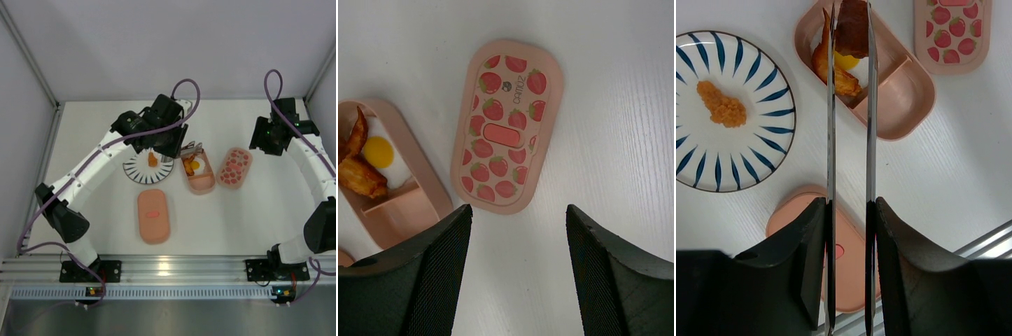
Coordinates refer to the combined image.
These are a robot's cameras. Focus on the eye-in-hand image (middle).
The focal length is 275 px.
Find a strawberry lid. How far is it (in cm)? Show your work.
Pixel: (507, 126)
Edge pixels: (486, 209), (523, 43)
Span in the image = √((523 − 486)² + (209 − 43)²) = 170 px
Physical span ≈ 18.8 cm
Depth = focal length × physical span / span in the image = 275 × 18.8 / 170 = 30.4 cm
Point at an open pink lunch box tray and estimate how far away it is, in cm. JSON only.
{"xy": [404, 208], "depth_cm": 35.7}
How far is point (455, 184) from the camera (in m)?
0.328
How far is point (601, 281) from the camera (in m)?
0.083
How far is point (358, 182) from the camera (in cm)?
32.4
